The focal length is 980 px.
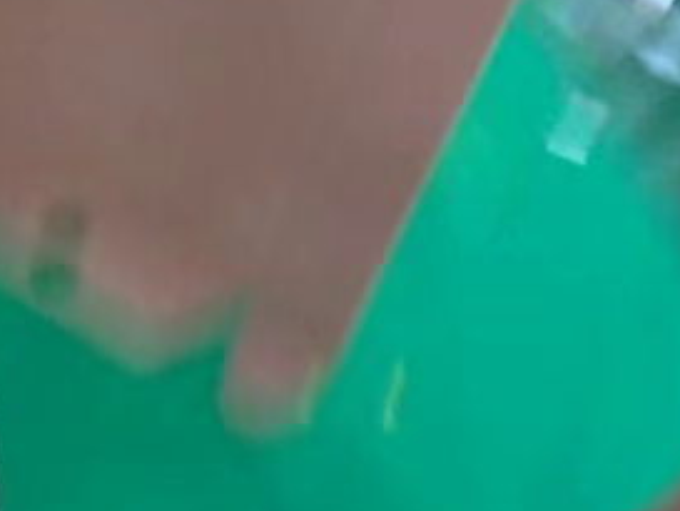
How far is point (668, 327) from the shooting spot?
0.677m

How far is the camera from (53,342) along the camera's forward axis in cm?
40.4

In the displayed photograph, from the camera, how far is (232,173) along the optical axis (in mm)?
330

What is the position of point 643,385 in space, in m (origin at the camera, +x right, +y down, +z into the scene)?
(0.194, 0.083, 0.610)

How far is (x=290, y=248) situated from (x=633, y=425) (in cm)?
33.6

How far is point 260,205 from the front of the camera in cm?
32.6

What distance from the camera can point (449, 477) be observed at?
1.533ft

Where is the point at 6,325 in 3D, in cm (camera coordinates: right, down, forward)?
(-13.3, 2.9, 39.7)

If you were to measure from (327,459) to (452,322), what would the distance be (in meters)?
0.146

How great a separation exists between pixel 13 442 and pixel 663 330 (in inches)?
18.25

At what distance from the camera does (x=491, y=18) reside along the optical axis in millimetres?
254

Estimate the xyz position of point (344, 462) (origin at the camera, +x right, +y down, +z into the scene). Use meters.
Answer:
(0.002, 0.095, 0.441)

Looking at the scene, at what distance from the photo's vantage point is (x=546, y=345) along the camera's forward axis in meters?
0.584

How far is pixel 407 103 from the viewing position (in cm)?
27.6

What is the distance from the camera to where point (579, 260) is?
0.670m

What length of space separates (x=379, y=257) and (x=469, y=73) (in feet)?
0.200

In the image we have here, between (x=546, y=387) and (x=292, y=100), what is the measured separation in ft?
1.015

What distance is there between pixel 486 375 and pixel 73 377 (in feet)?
0.774
